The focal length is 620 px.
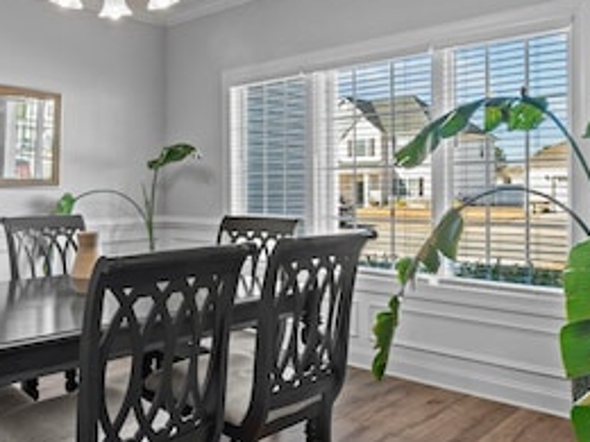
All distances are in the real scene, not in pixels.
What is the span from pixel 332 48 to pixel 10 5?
88.5 inches

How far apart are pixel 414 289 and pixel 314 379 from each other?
180 cm

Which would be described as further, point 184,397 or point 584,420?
point 184,397

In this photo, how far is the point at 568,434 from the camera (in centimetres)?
334

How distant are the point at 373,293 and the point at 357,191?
684 millimetres

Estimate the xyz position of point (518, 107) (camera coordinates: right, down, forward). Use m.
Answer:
(0.96, -0.52, 3.10)

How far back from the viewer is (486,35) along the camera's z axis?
3.71m

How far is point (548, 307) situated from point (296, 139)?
1.89m

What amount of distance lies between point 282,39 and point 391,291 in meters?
1.89

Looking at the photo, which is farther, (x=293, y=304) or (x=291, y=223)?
(x=291, y=223)

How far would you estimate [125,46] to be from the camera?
15.9 ft

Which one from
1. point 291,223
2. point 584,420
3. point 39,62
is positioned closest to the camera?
point 584,420

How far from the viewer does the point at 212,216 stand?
4943 mm

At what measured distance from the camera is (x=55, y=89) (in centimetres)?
434

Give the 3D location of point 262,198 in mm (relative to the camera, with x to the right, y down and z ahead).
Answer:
(-287, -179, 4796)

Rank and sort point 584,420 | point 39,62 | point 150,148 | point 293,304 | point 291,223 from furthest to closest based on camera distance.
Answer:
1. point 150,148
2. point 39,62
3. point 291,223
4. point 293,304
5. point 584,420

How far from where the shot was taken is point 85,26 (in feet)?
14.9

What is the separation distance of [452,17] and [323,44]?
33.7 inches

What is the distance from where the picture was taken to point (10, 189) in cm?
406

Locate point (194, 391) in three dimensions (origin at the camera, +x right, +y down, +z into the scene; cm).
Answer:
(-30, 48, 178)

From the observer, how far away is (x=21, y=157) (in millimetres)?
4092

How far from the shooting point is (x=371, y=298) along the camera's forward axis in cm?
413

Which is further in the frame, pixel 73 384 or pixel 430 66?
pixel 430 66
